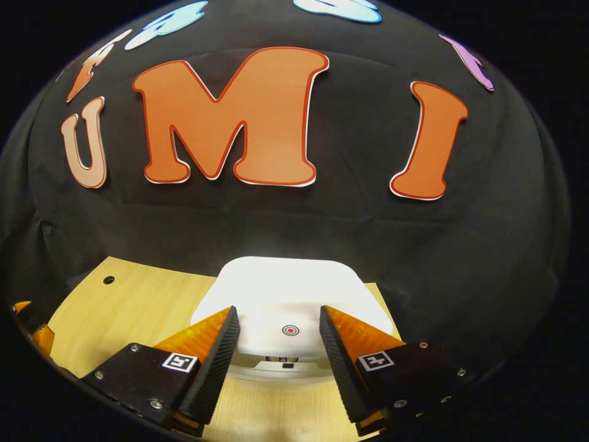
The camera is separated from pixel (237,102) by 24cm.
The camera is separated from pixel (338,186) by 36cm.
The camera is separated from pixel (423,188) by 35cm.
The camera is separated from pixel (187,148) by 29cm.
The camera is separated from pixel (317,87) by 24cm.
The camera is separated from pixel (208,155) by 30cm.
